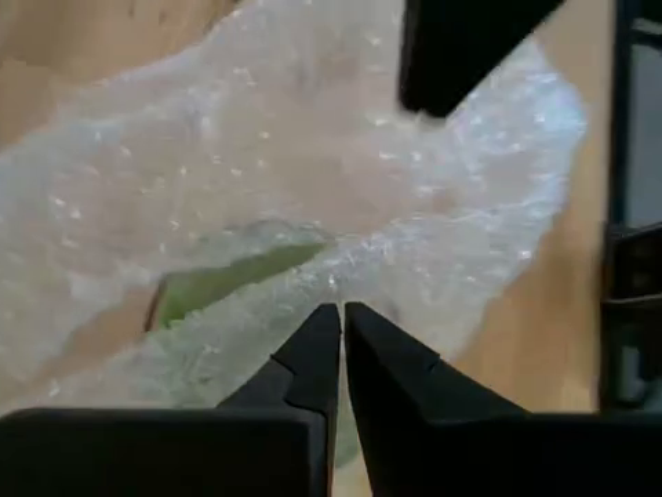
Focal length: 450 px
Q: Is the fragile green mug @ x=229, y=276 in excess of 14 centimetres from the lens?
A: yes
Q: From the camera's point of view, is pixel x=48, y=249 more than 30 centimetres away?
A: no
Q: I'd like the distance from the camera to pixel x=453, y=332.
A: Somewhere near 27.6 centimetres.
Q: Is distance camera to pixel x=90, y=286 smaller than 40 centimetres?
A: yes
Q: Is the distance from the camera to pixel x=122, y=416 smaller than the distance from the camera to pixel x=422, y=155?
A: yes
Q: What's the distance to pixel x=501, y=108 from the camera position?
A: It's roughly 33.4 centimetres from the lens.
